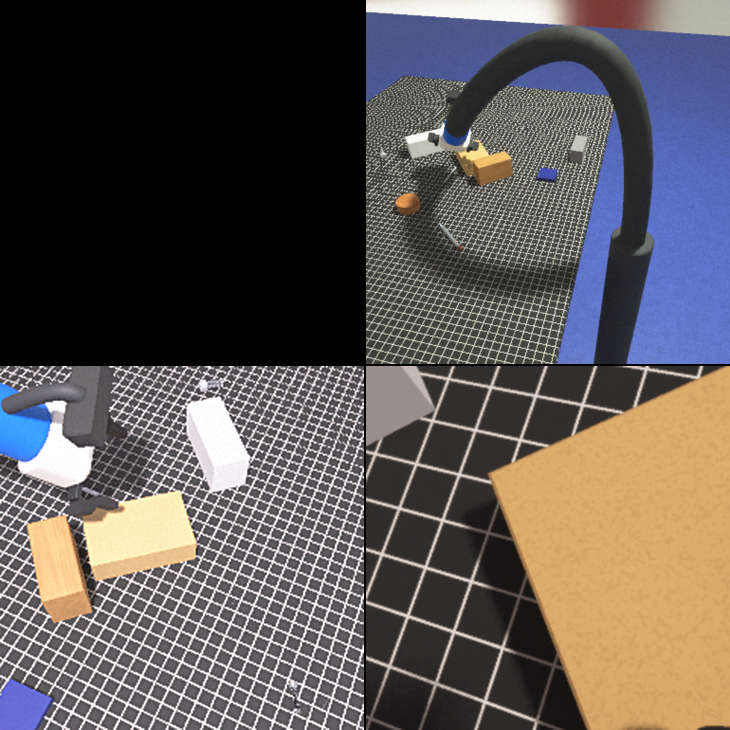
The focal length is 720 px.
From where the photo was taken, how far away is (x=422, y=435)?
21.7 cm

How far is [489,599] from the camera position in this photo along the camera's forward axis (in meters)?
0.199

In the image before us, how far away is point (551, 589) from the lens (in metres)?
0.160

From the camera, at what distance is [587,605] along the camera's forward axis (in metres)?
0.158

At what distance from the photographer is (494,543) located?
20.3cm

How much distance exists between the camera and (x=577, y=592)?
0.159m

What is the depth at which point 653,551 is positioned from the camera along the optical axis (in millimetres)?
158

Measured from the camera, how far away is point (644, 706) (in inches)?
5.91
